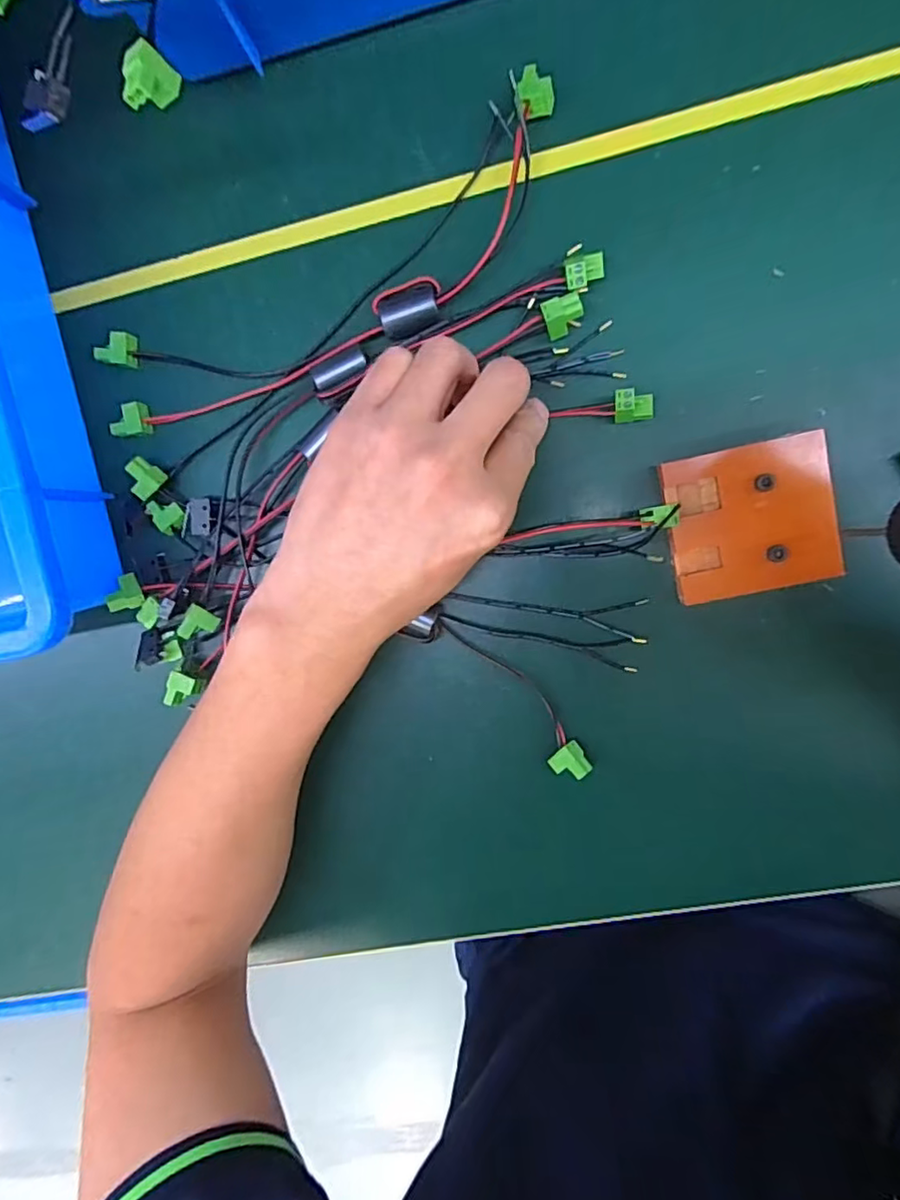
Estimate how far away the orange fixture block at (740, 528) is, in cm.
29.3
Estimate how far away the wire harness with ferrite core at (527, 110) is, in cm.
29.2
